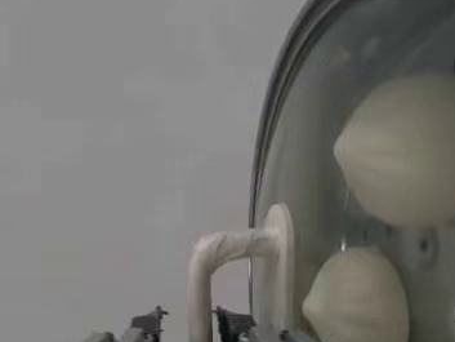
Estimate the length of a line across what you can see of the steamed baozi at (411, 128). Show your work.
Actual span ~ 7.2 cm
Edges: (411, 75), (411, 227)
Span in pixels = 227 - 75 = 152 px
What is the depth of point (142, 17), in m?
0.488
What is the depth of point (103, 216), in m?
0.480
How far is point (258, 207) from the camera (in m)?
0.299
